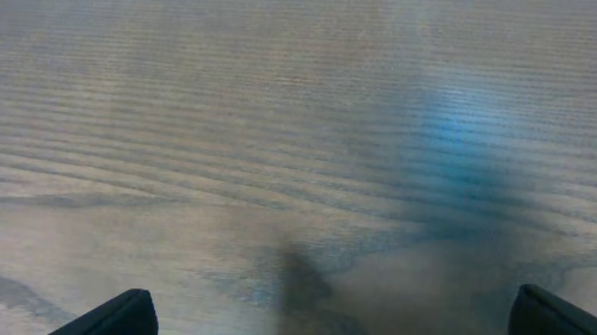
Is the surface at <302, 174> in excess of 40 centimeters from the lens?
No
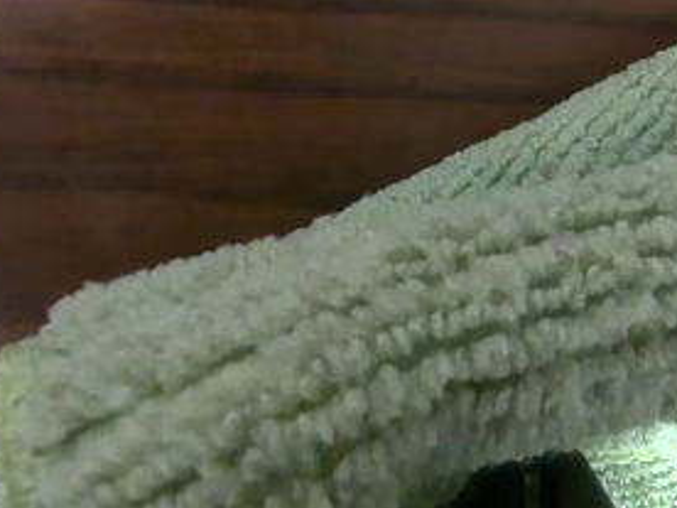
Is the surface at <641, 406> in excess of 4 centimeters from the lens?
Yes
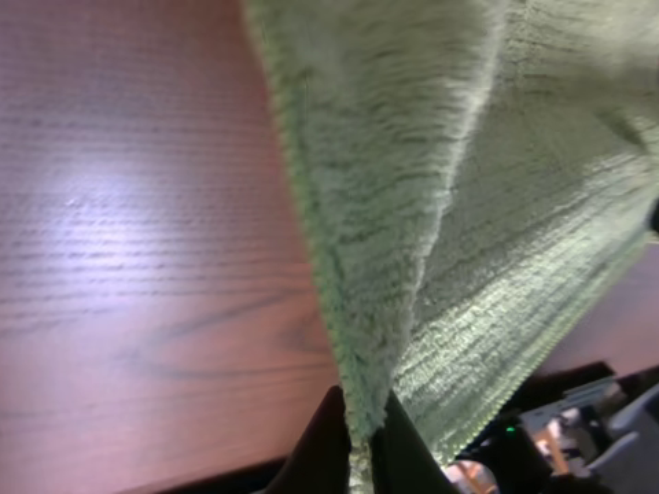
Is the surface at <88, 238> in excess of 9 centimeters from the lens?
Yes
